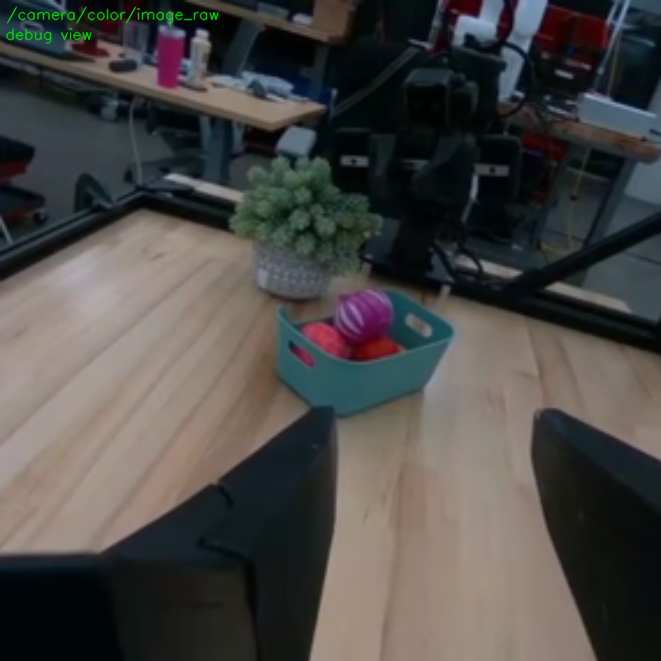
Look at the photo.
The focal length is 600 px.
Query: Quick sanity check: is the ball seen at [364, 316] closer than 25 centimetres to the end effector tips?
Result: No
